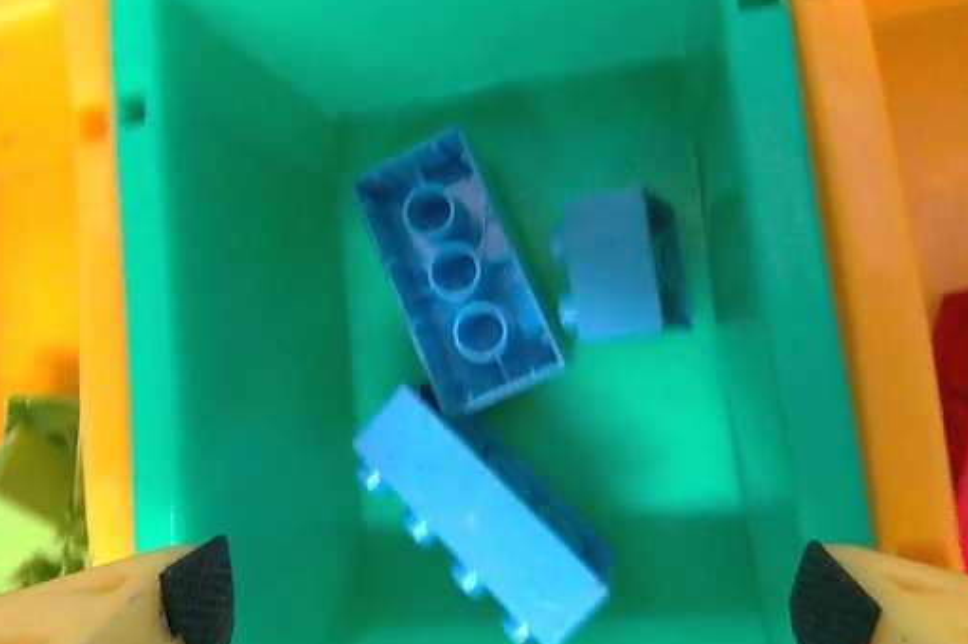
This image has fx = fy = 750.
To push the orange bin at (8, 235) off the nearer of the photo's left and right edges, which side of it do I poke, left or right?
Right.
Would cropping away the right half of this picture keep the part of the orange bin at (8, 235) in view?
Yes.
